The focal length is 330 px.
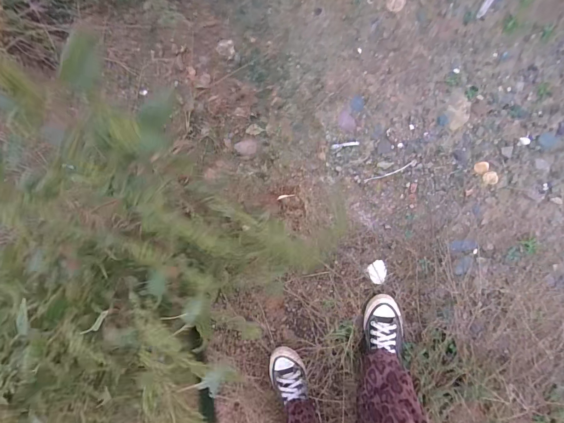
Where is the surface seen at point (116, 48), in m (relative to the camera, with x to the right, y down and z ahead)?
(-0.437, -0.430, 0.883)

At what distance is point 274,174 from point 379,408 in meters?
0.553

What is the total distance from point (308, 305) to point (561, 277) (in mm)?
586

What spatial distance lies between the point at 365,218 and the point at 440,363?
378 millimetres

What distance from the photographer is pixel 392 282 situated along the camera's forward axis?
82.4 centimetres

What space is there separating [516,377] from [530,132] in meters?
0.556

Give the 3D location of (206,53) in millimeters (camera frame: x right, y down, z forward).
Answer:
(-193, -403, 850)

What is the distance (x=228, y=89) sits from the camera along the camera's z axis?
0.857 m

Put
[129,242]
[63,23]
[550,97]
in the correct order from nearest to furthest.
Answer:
[129,242], [550,97], [63,23]

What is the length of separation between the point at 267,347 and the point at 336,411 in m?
0.224

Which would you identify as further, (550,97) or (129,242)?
(550,97)

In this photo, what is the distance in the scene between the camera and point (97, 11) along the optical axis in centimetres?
85.7

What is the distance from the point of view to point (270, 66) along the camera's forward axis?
847mm

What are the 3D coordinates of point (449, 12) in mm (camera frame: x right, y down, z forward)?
(396, -471, 790)

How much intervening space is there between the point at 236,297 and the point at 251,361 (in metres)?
0.170

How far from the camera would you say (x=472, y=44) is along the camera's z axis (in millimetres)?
786

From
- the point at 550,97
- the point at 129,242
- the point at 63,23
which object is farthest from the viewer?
the point at 63,23

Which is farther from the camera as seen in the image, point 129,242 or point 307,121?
point 307,121

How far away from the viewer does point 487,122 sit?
77.9cm

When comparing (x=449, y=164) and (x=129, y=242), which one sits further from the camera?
(x=449, y=164)

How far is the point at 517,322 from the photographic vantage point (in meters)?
0.762

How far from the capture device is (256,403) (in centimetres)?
84.7

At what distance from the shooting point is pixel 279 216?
0.825 m
